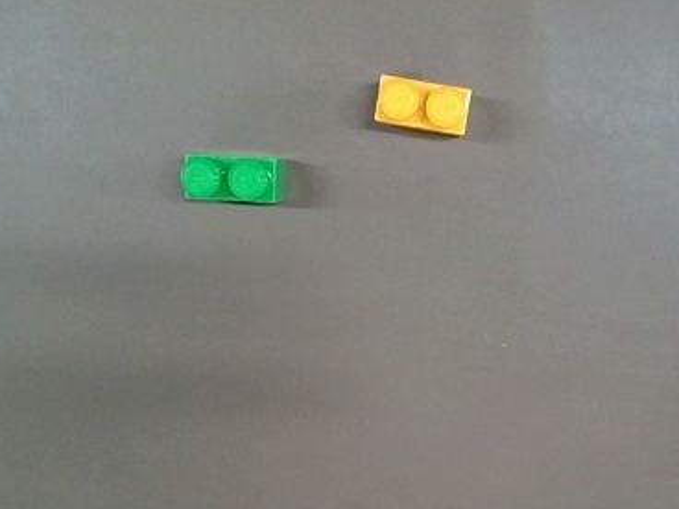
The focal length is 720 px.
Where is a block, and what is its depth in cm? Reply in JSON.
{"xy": [410, 104], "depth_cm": 47.4}
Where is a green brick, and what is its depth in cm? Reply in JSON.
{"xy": [211, 177], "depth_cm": 48.1}
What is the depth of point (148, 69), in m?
0.512
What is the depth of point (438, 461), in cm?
56.4
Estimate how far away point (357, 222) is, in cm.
53.1
